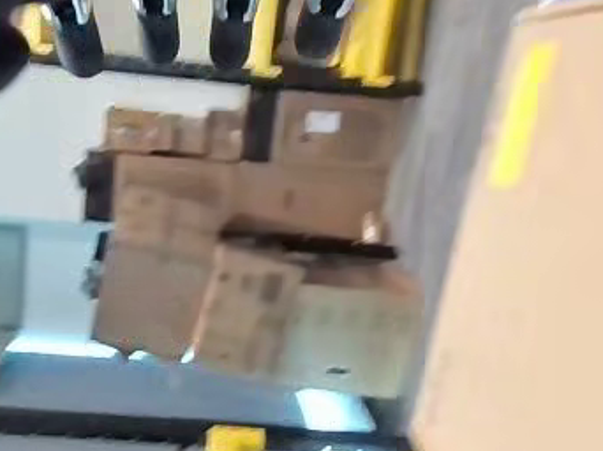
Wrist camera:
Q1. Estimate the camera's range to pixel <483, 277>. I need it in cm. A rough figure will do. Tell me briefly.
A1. Pixel <483, 277> is at a depth of 50 cm.

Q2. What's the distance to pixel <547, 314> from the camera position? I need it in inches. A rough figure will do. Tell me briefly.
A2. Along the camera's viewing axis, pixel <547, 314> is 17 in out.

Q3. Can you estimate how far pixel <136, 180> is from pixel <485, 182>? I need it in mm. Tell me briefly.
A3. Measured point to point, pixel <485, 182> and pixel <136, 180> are 1216 mm apart.

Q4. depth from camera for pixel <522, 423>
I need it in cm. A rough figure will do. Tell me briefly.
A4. Looking through the camera, pixel <522, 423> is about 44 cm away.

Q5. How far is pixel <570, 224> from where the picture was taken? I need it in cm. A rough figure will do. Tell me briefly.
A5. Along the camera's viewing axis, pixel <570, 224> is 41 cm out.

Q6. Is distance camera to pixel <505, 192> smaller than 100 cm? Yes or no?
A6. yes

